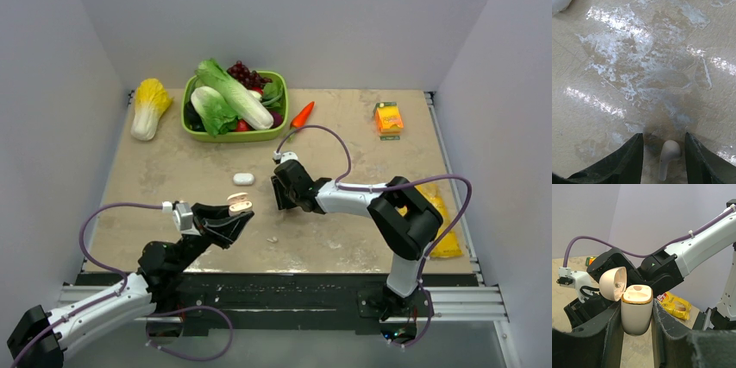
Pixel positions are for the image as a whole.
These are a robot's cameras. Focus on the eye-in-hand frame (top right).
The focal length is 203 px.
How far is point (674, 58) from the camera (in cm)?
14.2
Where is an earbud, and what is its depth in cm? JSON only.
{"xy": [668, 153], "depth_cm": 14.8}
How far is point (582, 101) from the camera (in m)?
0.156
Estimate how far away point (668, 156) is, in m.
0.149
